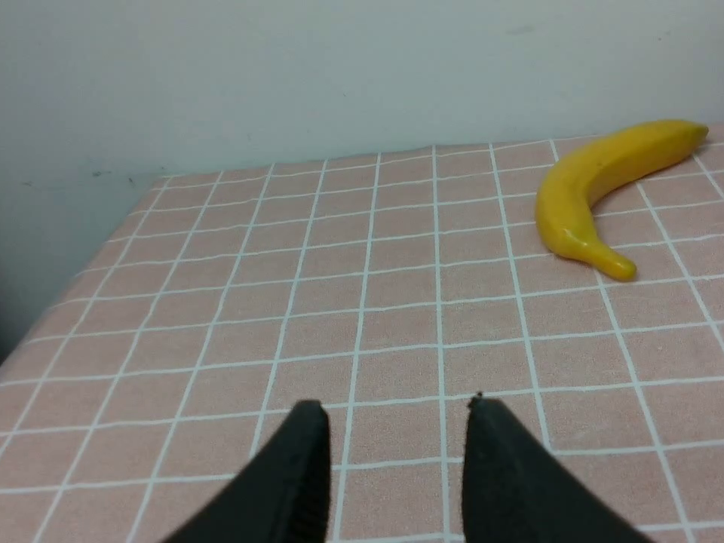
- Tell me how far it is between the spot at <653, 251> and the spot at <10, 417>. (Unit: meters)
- Roughly 0.369 m
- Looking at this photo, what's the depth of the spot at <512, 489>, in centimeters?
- Roughly 8.5 cm
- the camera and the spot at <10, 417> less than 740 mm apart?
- Yes
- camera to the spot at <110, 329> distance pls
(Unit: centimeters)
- Roughly 41.6 cm
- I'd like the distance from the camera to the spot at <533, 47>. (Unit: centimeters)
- Roughly 51.1 cm
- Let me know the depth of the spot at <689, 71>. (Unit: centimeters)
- Roughly 51.0 cm
